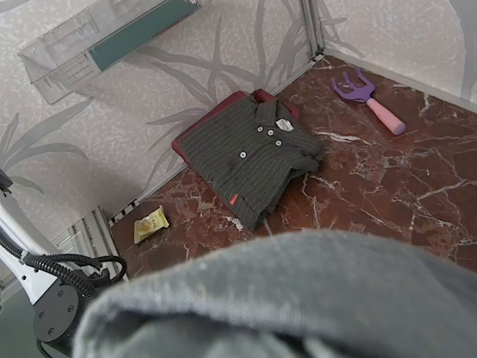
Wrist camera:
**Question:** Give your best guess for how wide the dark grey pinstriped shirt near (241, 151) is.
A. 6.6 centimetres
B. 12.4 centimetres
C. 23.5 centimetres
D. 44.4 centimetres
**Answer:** C

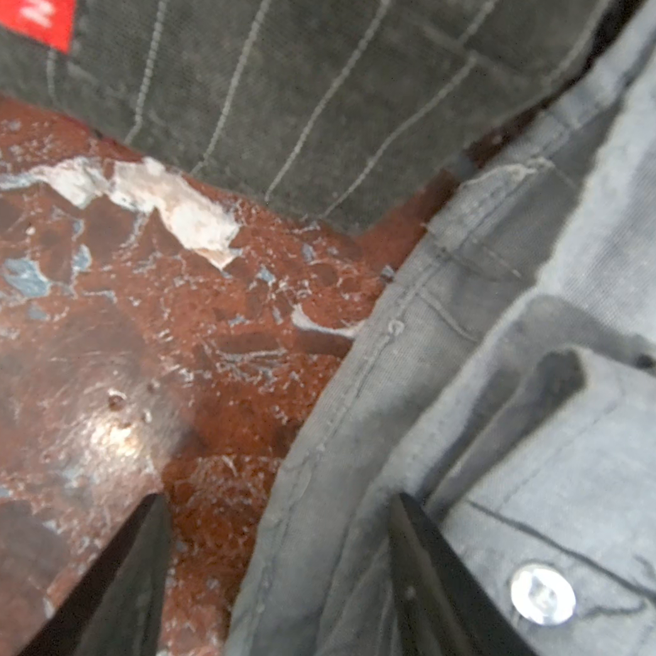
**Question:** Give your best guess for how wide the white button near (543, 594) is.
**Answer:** 1.4 centimetres

